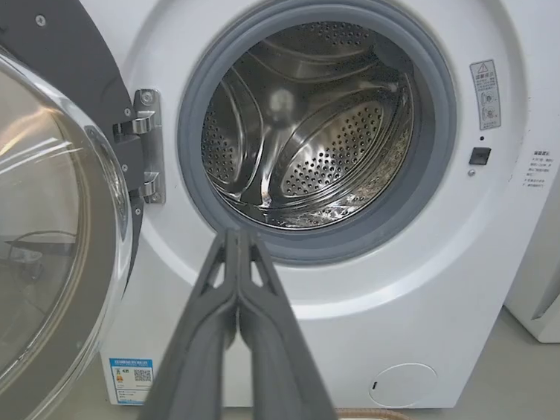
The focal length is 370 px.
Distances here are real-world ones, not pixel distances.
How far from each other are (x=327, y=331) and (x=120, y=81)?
0.434 metres

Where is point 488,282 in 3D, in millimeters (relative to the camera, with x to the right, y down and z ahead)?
(295, 104, 537)

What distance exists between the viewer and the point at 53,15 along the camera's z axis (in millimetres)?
261

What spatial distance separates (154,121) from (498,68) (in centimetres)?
39.7

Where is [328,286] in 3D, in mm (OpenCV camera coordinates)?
(68, 112, 534)

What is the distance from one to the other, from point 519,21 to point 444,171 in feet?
0.582

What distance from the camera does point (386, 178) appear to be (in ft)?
1.655

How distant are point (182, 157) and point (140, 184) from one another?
0.066 metres

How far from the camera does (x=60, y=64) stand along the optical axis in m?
0.272

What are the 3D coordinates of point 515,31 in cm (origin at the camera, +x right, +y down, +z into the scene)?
(24.8, -19.0, 40.2)

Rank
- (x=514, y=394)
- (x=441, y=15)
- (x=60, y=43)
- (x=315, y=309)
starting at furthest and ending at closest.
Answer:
(x=514, y=394) > (x=315, y=309) > (x=441, y=15) > (x=60, y=43)

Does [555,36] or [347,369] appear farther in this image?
[347,369]

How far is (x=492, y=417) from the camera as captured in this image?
2.201 ft

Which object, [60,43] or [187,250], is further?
[187,250]

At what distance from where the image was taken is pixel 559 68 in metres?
0.420

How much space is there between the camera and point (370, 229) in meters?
0.506

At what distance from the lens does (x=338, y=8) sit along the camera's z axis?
389 mm

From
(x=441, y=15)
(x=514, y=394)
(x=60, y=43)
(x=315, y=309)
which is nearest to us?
(x=60, y=43)

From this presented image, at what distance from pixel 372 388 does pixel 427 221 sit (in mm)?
303

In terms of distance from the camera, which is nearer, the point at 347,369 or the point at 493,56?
the point at 493,56

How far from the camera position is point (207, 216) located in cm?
47.2

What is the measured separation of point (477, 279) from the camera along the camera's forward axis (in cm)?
53.2

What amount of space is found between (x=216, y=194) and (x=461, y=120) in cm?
31.7
